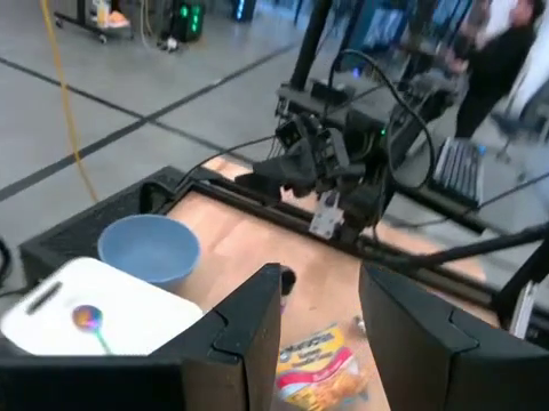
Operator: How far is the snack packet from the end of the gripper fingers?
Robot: 45.0 cm
